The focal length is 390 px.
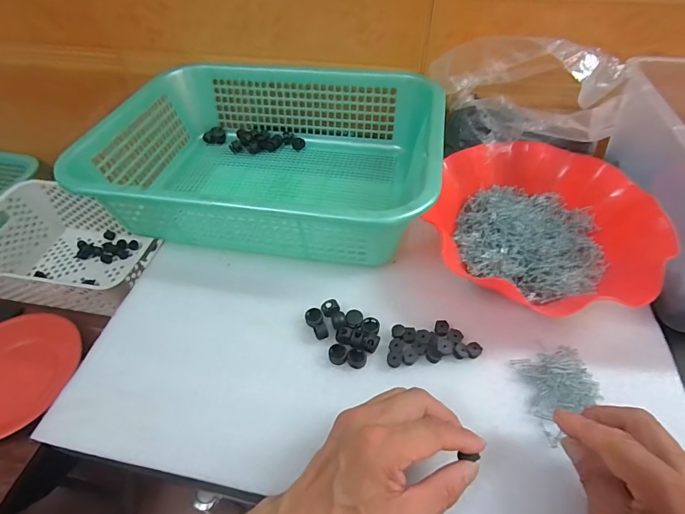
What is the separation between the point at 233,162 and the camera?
562 millimetres

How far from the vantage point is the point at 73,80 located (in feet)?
3.772

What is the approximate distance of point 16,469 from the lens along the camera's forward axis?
51.5 cm

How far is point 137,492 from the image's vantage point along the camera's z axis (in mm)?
900

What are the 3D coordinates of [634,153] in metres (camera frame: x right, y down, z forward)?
(0.322, -0.114, 0.435)

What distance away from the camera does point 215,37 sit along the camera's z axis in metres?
0.555

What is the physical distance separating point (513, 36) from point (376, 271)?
0.310 meters

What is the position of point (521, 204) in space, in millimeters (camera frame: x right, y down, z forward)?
(203, -59, 445)

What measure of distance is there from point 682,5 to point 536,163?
21.1cm

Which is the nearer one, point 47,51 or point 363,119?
point 363,119

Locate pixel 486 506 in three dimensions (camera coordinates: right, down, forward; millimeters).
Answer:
(104, 180, 283)

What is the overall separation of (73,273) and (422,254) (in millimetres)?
658

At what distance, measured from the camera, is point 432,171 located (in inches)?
14.53

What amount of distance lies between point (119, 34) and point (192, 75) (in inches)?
4.76

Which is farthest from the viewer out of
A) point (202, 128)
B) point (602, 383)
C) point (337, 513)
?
point (202, 128)

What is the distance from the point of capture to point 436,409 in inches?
10.67

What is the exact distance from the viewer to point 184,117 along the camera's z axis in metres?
0.575

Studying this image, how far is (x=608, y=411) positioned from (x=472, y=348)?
0.359 ft

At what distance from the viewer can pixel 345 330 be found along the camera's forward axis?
0.361m

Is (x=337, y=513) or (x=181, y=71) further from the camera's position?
(x=181, y=71)

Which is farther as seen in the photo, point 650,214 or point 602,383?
point 650,214

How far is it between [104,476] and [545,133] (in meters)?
1.053

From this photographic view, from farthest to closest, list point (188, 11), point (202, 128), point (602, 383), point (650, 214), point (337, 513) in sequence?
1. point (202, 128)
2. point (188, 11)
3. point (650, 214)
4. point (602, 383)
5. point (337, 513)
